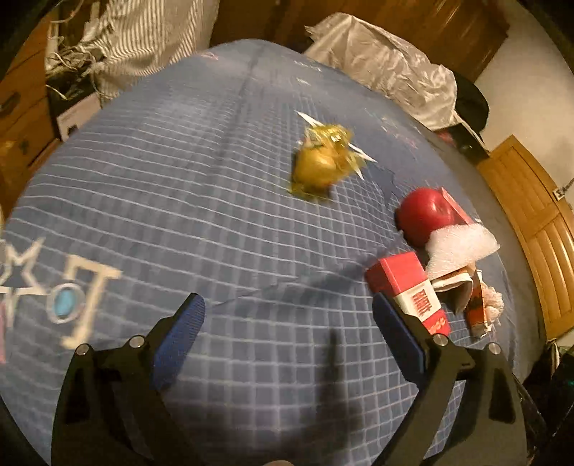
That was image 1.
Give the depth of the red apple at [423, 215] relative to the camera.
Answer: 21.8 centimetres
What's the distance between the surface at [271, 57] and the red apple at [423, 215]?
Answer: 63.6 centimetres
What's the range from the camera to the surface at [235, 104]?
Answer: 24.8 centimetres
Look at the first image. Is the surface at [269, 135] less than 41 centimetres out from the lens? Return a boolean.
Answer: True
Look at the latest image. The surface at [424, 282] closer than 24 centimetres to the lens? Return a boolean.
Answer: True
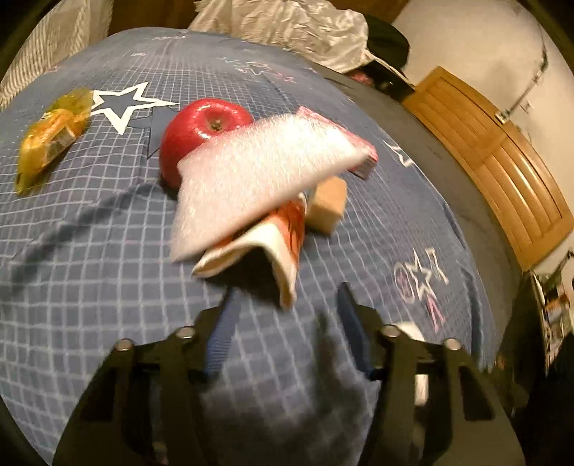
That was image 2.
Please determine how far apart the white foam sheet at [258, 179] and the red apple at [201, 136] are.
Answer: 5.3 centimetres
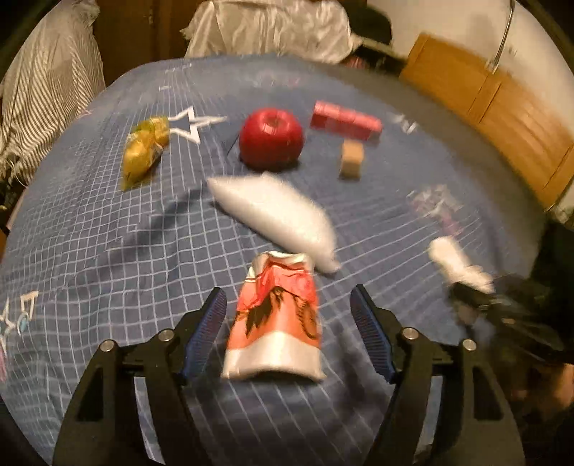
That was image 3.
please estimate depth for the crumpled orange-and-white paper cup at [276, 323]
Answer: 10.2 centimetres
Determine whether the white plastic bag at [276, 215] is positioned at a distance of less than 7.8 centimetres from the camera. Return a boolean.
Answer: False
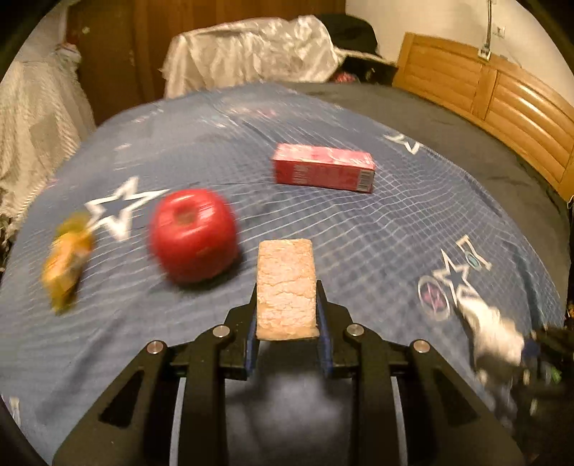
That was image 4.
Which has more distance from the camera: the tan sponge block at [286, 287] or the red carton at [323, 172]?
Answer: The red carton
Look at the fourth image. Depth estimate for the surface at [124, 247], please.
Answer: 17.3 centimetres
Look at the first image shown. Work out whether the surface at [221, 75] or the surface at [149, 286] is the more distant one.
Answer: The surface at [221, 75]
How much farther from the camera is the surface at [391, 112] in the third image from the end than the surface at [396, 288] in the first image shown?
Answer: 65.6 centimetres
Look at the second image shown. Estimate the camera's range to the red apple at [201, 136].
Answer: 11.4 centimetres
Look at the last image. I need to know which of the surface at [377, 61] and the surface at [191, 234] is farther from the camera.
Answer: The surface at [377, 61]
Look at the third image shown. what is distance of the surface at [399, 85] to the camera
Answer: 94.4 centimetres
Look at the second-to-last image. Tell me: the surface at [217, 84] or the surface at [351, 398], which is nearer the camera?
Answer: The surface at [351, 398]
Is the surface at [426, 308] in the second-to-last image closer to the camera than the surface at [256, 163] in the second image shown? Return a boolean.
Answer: False
